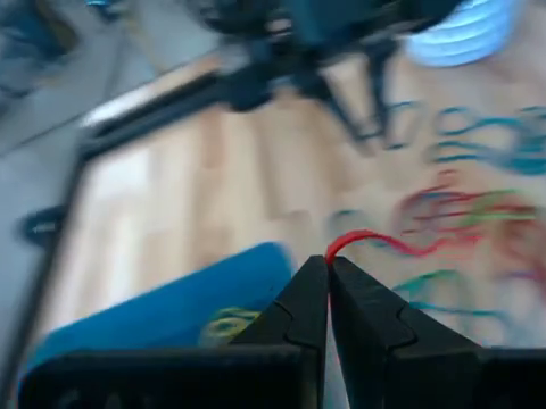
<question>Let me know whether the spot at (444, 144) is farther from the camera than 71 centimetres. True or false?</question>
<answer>false</answer>
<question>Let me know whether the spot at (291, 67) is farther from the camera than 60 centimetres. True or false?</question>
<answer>false</answer>
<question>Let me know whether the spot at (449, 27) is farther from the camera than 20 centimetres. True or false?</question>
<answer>true</answer>
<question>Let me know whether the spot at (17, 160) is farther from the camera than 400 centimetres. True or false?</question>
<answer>false</answer>
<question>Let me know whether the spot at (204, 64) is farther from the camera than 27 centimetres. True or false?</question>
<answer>true</answer>
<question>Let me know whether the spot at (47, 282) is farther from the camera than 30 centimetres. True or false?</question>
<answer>true</answer>
